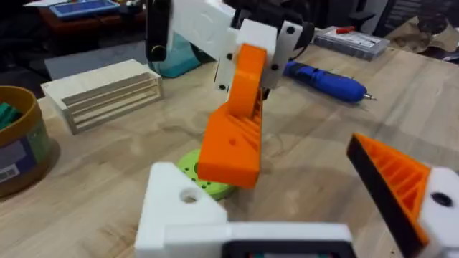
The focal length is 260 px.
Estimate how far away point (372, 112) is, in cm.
53.5
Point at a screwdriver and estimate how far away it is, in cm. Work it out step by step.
Pixel: (341, 87)
Endpoints: (327, 93), (333, 74)
Apparent size = √((333 - 327)² + (93 - 74)²) = 20 px
Real size ≈ 4.3 cm
Depth = focal length · real size / apparent size = 260 · 4.3 / 20 = 55.9 cm
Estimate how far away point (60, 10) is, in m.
1.286
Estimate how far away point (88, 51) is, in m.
1.368
